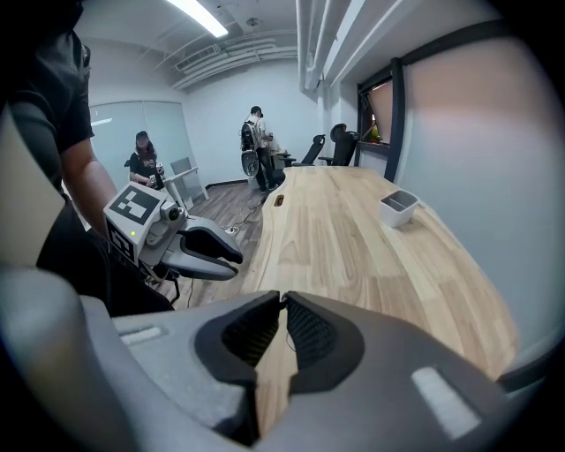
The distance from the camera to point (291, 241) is 0.37 metres.
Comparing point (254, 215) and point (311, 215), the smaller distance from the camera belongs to point (311, 215).
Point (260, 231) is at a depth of 1.71 metres.
